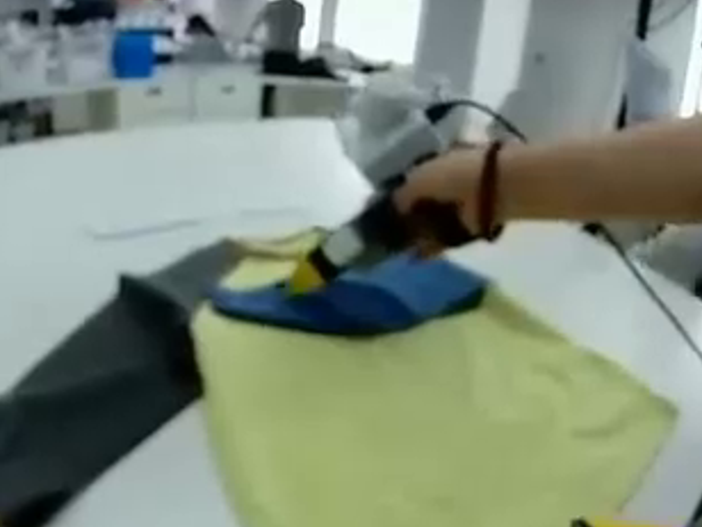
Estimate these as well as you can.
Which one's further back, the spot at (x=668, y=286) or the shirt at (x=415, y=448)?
the spot at (x=668, y=286)
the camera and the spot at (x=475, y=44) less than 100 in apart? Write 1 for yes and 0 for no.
0
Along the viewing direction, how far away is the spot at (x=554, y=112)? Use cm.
around 471.0 cm
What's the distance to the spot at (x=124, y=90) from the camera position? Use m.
around 2.071 m
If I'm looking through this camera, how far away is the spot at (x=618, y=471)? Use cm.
around 29.2 cm
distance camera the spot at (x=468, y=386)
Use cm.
around 35.9 cm
